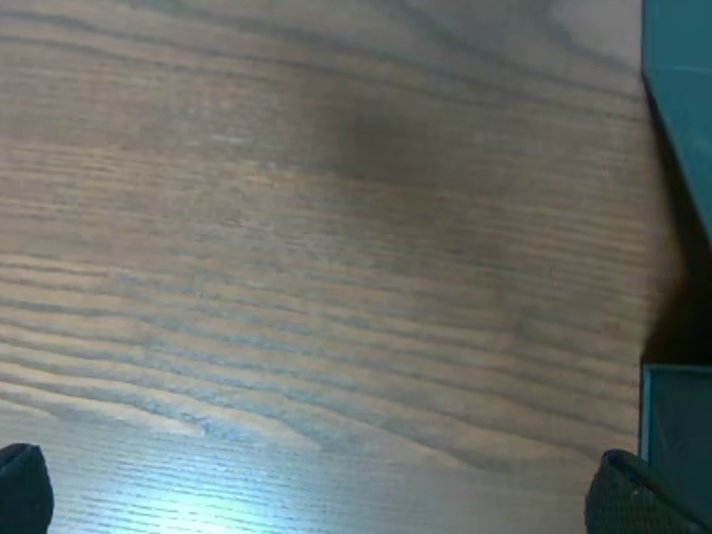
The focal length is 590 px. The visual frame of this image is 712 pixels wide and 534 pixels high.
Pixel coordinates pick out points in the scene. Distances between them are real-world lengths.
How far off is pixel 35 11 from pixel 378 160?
20.9 centimetres

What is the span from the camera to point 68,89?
312 mm

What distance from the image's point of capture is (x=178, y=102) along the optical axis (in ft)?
1.034

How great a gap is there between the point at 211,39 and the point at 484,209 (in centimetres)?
17.6

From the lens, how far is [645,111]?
332 millimetres

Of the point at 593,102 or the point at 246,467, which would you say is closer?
the point at 246,467

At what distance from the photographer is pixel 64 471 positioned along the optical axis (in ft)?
0.934

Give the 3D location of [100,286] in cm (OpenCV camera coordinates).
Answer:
(-13.3, 1.0, 29.8)

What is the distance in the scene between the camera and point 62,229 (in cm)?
30.1

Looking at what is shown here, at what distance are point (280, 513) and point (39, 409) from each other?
0.133 m

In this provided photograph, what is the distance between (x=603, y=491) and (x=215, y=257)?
0.242 metres

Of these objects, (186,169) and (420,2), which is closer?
(186,169)

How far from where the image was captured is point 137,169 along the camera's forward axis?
0.309 meters

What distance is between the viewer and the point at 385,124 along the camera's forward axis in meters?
0.321

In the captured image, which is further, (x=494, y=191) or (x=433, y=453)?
(x=494, y=191)

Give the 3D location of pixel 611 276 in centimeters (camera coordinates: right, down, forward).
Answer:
(13.3, 0.5, 31.8)

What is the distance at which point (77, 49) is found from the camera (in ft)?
1.034

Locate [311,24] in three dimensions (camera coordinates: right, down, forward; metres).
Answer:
(-0.025, -0.134, 0.326)

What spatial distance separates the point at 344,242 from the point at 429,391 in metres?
0.088

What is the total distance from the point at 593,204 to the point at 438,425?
143 millimetres

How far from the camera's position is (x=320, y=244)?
1.016 feet
